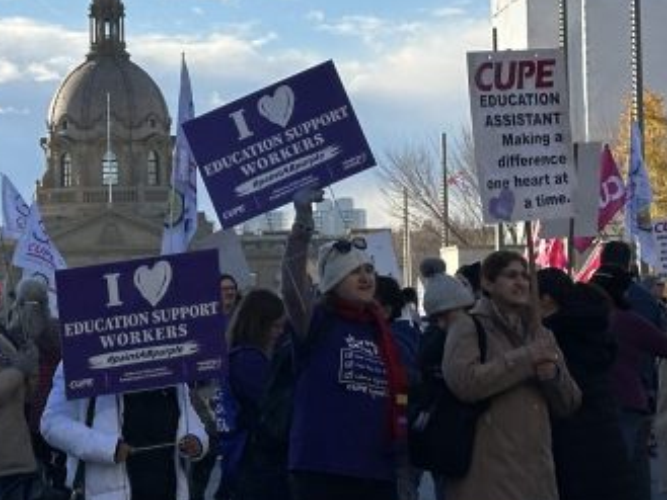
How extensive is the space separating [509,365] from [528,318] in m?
0.37

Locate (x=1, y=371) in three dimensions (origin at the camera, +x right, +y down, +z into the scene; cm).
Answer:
(-175, 64, 1190)

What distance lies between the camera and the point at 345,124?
38.8 feet

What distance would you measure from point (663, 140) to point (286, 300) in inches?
2294

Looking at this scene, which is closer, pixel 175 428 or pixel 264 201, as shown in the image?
pixel 175 428

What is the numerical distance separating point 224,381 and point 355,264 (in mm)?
1963

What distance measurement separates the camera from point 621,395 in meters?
12.5

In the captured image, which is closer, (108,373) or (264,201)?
(108,373)

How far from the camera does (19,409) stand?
479 inches

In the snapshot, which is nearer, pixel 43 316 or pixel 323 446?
pixel 323 446

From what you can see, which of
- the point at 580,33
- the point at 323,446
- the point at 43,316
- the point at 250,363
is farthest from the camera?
the point at 580,33

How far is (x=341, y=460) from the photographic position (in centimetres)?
882

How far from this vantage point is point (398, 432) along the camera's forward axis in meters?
8.95

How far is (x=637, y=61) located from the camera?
42094 millimetres

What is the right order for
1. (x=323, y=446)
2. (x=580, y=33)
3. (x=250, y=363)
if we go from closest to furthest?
(x=323, y=446)
(x=250, y=363)
(x=580, y=33)

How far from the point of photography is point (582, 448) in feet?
33.2

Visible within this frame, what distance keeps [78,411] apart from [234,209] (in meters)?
3.00

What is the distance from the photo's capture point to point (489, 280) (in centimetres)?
940

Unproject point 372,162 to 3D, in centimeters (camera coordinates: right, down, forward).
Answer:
(19, -44, 1153)

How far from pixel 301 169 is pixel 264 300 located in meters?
1.15

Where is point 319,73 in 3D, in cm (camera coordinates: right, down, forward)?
(-8, -90, 1168)

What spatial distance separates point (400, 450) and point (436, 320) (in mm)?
1035

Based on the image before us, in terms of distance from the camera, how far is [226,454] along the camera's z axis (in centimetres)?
1104
